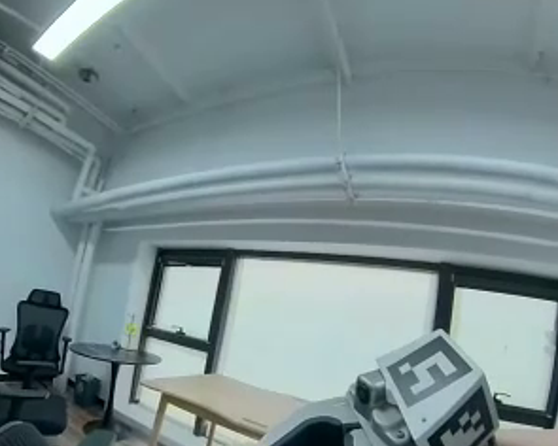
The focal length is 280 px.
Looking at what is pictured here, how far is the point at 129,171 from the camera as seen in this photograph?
3.27 m

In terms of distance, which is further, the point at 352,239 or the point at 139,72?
the point at 139,72

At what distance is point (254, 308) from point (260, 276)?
0.30 m

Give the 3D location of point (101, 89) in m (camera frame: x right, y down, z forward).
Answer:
(-1.970, -1.707, 3.049)

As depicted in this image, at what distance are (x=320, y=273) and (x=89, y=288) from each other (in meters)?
2.71

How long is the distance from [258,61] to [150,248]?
2189 millimetres

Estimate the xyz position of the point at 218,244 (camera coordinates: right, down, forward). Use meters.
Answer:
(-0.562, 0.190, 2.668)

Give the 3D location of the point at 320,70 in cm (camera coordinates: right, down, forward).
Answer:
(40.1, -141.3, 271.1)

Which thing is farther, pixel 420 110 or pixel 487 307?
pixel 420 110

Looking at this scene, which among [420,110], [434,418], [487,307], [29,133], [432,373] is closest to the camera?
[434,418]

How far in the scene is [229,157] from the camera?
2711 mm

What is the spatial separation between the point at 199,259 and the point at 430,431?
2.89 meters

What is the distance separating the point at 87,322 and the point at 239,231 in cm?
216.1

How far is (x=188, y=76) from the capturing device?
2919mm

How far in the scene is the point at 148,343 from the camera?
2.72 metres

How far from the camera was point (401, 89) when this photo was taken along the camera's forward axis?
7.920 feet

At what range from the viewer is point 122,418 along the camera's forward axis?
217.6cm

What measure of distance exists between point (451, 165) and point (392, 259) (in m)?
0.95

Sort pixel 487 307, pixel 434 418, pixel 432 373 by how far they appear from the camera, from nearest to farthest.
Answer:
pixel 434 418, pixel 432 373, pixel 487 307

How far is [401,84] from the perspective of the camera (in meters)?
2.44

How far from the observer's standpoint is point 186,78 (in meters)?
2.93

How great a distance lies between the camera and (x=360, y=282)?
2.27 meters
